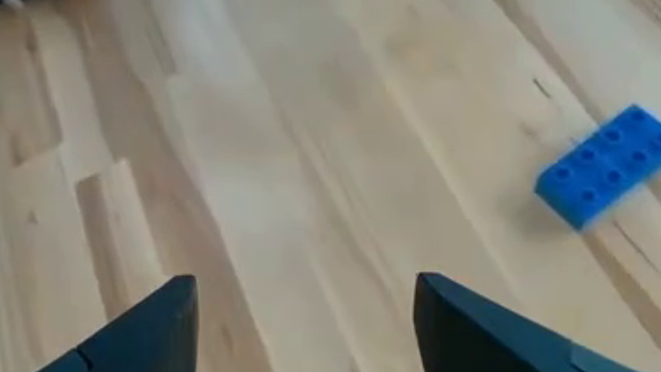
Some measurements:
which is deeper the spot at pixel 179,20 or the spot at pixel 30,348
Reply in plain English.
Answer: The spot at pixel 179,20 is further.
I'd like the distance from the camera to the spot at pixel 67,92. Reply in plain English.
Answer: Looks like 42.5 cm.
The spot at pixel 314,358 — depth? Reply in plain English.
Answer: Around 31.4 cm.
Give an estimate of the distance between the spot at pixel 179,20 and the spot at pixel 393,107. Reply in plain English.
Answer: About 18.7 cm, straight-line.
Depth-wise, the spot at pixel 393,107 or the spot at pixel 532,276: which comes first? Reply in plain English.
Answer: The closer one is the spot at pixel 532,276.
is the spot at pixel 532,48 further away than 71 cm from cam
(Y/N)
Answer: N
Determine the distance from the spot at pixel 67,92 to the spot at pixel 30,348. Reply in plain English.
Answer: I get 19.7 cm.
